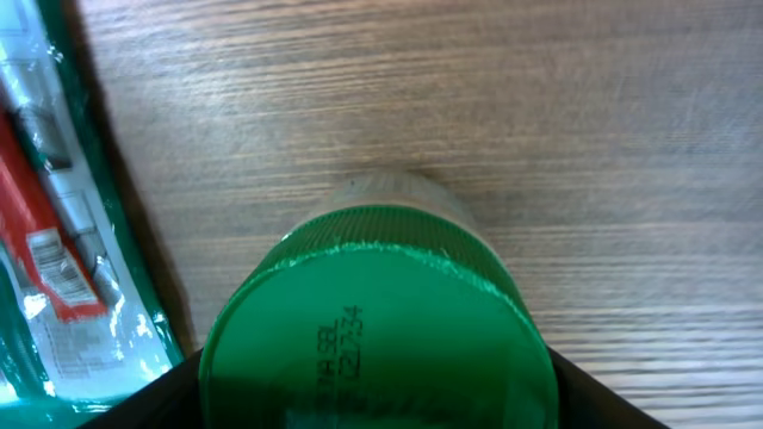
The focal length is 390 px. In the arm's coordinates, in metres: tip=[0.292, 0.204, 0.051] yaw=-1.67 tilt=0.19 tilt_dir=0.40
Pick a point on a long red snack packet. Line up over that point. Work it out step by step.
Long red snack packet: pixel (32, 234)
Going straight down, the gripper lands at: (392, 259)
Offset right in the picture ≈ -0.134 m
Offset up in the picture ≈ 0.013 m
Picture right, in the arm's axes = (cos(yaw), sin(yaw)) = (cos(-1.67), sin(-1.67)) = (-0.099, -0.995)
Picture up, in the arm's axes = (-sin(yaw), cos(yaw)) = (0.995, -0.099)
Move = offset right × picture right + offset up × picture up = -0.134 × (-0.099, -0.995) + 0.013 × (0.995, -0.099) = (0.026, 0.132) m
Goal = tip + move = (0.292, 0.204) + (0.026, 0.132) = (0.318, 0.336) m
Distance to move = √(0.026² + 0.132²) = 0.135 m
Lined up to begin with (within 0.02 m)? 0.135 ≥ 0.02, so no
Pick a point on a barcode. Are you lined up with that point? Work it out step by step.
Barcode: pixel (56, 267)
Going straight down, the gripper lands at: (392, 259)
Offset right in the picture ≈ -0.128 m
Offset up in the picture ≈ -0.002 m
Picture right, in the arm's axes = (cos(yaw), sin(yaw)) = (cos(-1.67), sin(-1.67)) = (-0.099, -0.995)
Picture up, in the arm's axes = (-sin(yaw), cos(yaw)) = (0.995, -0.099)
Move = offset right × picture right + offset up × picture up = -0.128 × (-0.099, -0.995) + (-0.002) × (0.995, -0.099) = (0.011, 0.128) m
Goal = tip + move = (0.292, 0.204) + (0.011, 0.128) = (0.303, 0.332) m
Distance to move = √(0.011² + 0.128²) = 0.128 m
Lined up (within 0.02 m)? 0.128 ≥ 0.02, so no
